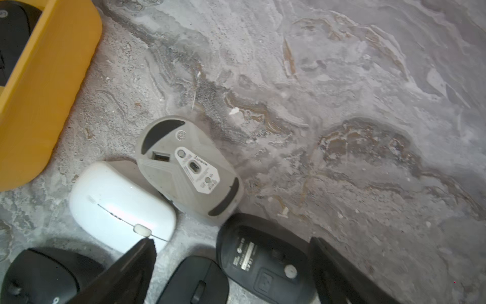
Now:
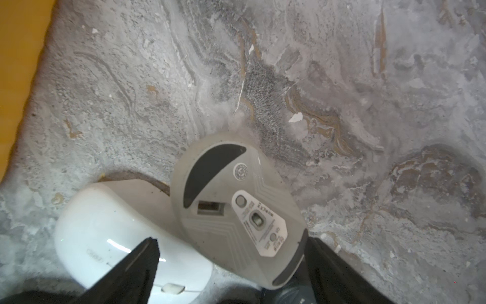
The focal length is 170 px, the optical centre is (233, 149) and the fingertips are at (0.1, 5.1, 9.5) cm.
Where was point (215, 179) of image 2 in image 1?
[163, 139]
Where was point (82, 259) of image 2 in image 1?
[84, 205]
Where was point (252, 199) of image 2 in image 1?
[190, 152]
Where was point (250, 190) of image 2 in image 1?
[188, 147]
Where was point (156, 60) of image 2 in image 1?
[140, 88]
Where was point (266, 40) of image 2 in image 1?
[208, 67]
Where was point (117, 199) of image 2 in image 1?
[108, 166]
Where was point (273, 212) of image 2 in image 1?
[207, 163]
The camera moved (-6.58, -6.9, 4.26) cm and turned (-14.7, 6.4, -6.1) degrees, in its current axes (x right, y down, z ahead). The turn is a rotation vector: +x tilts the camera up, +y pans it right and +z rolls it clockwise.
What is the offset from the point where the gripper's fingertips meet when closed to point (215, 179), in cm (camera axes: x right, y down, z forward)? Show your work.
Same point in image 1: (163, 139)
Lens distortion: small
Without the rotation = (163, 139) rotated by (14.7, -6.4, 6.1) degrees = (139, 82)
Parallax in y = 82 − 179 = -97 px
Pixels from centre = 82 − 149 = -67 px
Depth = (focal length × move down − pixels from centre × move ahead) ÷ parallax = (170 × (-6.9) − (-67) × 4.26) ÷ (-97) = (-1173 − (-285.42)) ÷ (-97) = -887.58 ÷ (-97) = 9.2 cm
Right of the camera = (x − centre x) × depth ÷ focal length = (215 − 233) × 9.2 ÷ 170 = -1.0 cm
Down from the camera = (y − centre y) × depth ÷ focal length = (179 − 149) × 9.2 ÷ 170 = 1.6 cm
Offset = (right, down, depth) − fingertips = (-1.0, 1.6, 9.2) − (0.1, 5.1, 9.5) = (-1.1, -3.5, -0.3) cm
Between the fingers? no
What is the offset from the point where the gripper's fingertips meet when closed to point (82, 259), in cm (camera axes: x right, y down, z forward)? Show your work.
Same point in image 1: (84, 205)
Lens distortion: small
Without the rotation = (84, 205) rotated by (14.7, -6.4, 6.1) degrees = (51, 145)
Parallax in y = 145 − 259 = -114 px
Pixels from centre = 145 − 149 = -4 px
Depth = (focal length × move down − pixels from centre × move ahead) ÷ parallax = (170 × (-6.9) − (-4) × 4.26) ÷ (-114) = (-1173 − (-17.04)) ÷ (-114) = -1155.96 ÷ (-114) = 10.1 cm
Right of the camera ≈ -9.0 cm
Down from the camera ≈ 6.1 cm
Offset = (right, down, depth) − fingertips = (-9.0, 6.1, 10.1) − (0.1, 5.1, 9.5) = (-9.1, 1.0, 0.6) cm
Between the fingers? no
